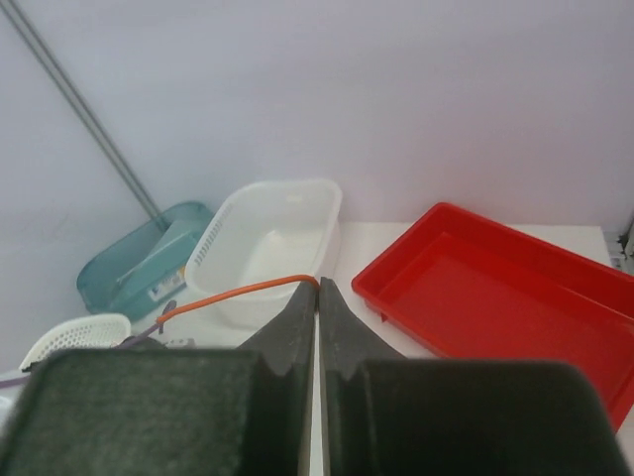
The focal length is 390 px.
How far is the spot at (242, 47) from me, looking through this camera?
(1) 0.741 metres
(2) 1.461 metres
1
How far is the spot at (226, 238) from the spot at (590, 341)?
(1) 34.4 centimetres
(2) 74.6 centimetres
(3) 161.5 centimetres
2
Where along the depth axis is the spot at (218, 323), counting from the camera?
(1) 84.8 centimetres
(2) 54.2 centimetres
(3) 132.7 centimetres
1
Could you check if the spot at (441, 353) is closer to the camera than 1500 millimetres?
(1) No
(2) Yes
2
